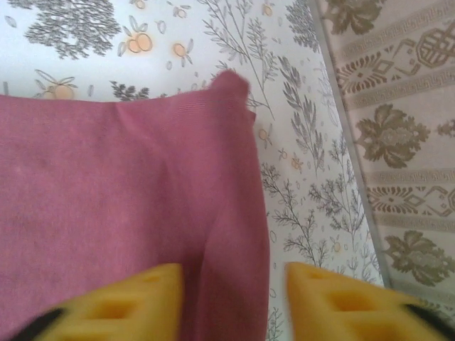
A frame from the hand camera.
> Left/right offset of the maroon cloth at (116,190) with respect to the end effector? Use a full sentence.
In the left-right direction, the maroon cloth is displaced from the claw by 0.058 m to the left.
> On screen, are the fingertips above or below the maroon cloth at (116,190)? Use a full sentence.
The fingertips appear below the maroon cloth at (116,190) in the image.
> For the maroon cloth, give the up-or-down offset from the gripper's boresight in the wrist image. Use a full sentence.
The tool-frame vertical offset from the gripper line to the maroon cloth comes out to 0.004 m up.
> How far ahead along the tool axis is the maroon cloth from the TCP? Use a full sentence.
Depth-wise, along the approach, the maroon cloth lies in front of the fingers by 0.053 m.
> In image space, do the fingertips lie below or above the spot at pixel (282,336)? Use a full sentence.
In the photo, the fingertips are above the spot at pixel (282,336).
